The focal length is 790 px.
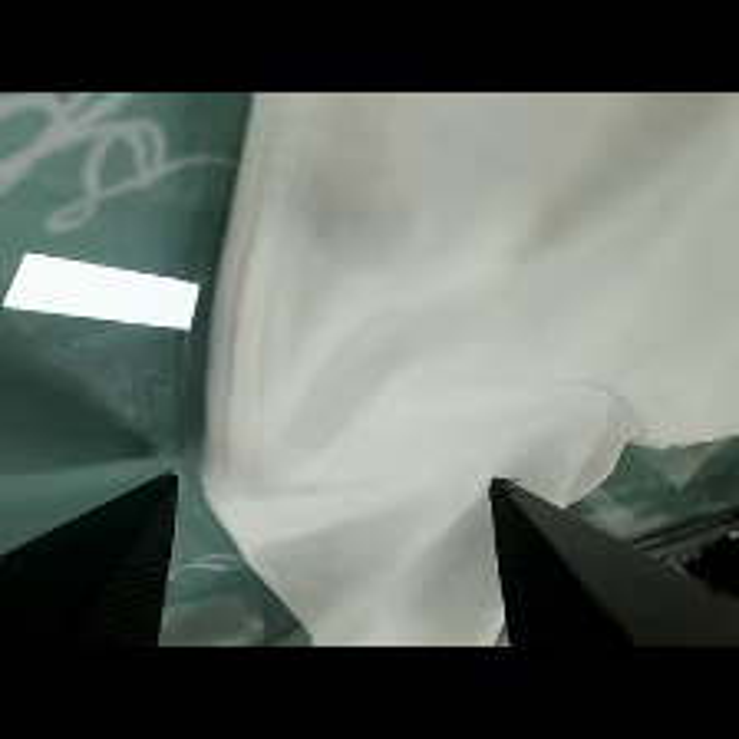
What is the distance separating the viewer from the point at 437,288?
0.19 meters

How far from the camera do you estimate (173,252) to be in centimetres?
14.0

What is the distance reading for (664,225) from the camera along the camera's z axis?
0.24m

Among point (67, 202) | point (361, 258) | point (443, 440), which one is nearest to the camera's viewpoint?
point (67, 202)

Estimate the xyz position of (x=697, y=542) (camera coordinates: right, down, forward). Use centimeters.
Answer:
(29.6, 13.5, 66.4)

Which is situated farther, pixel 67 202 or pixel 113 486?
pixel 113 486

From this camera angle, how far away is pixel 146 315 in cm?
14.7

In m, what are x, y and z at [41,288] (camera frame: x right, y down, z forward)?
(-0.050, -0.015, 0.130)

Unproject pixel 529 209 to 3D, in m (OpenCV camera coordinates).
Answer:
(0.045, -0.042, 0.194)

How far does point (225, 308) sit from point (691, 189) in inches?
6.13

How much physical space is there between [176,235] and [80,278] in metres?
0.02

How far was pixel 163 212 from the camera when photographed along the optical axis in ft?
0.44

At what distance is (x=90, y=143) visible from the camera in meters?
0.12

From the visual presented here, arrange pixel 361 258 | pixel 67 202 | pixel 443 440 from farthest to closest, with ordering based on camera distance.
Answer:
pixel 443 440 → pixel 361 258 → pixel 67 202

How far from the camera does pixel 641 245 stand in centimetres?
24.2

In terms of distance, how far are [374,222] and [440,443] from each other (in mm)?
106

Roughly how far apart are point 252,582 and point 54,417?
11.8cm

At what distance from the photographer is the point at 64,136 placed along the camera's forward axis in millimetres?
114

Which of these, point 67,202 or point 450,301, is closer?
point 67,202

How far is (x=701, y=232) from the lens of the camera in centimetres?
26.1

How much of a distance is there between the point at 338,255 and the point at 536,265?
0.07 metres

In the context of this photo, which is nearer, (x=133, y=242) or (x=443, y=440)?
(x=133, y=242)
